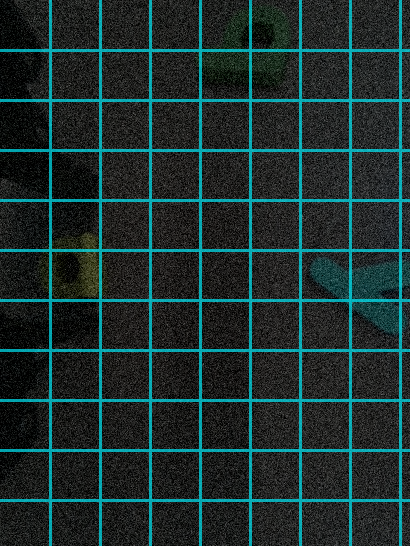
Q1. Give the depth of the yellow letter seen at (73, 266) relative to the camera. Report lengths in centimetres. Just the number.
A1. 15.8

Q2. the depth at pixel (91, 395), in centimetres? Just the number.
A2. 15.3

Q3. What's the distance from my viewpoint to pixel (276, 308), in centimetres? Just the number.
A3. 13.9

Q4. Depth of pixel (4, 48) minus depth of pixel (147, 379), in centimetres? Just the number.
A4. -4.6

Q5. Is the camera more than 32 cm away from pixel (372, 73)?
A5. no

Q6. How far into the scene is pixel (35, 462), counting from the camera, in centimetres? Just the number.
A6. 15.7

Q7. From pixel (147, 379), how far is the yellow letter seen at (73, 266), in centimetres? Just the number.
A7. 5.3

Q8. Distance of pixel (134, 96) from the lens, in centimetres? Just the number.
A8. 15.7

